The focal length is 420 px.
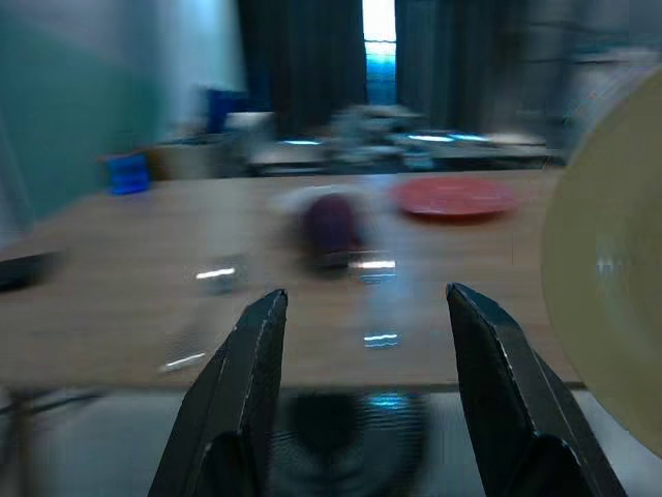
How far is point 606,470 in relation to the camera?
61 millimetres

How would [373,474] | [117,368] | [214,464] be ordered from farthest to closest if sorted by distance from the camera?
1. [373,474]
2. [117,368]
3. [214,464]

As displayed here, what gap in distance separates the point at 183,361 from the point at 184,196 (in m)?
0.58

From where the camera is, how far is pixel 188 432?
0.07 metres

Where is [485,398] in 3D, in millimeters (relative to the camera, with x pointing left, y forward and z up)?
(-29, 82, -29)

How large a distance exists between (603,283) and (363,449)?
2.452 ft

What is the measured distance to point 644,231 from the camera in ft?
0.58

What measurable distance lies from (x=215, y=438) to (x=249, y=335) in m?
0.02

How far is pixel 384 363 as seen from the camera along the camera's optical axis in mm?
380

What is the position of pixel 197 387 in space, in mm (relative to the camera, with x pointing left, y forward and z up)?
(25, 75, -25)

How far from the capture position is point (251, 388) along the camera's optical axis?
0.245 feet

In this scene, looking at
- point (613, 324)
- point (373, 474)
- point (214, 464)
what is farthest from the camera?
point (373, 474)

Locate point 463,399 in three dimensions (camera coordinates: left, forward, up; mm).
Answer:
(-29, 96, -34)

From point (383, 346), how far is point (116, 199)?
2.430ft

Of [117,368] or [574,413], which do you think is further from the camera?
[117,368]

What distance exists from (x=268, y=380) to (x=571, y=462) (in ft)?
0.17

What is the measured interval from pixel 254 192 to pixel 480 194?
45.4 cm

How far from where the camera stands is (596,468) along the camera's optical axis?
0.201ft

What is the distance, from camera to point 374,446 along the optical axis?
2.752ft

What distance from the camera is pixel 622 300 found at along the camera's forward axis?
18.0 cm

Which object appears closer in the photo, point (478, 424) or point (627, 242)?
point (478, 424)

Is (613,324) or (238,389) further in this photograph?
(613,324)

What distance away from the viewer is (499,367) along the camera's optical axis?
7.8 centimetres
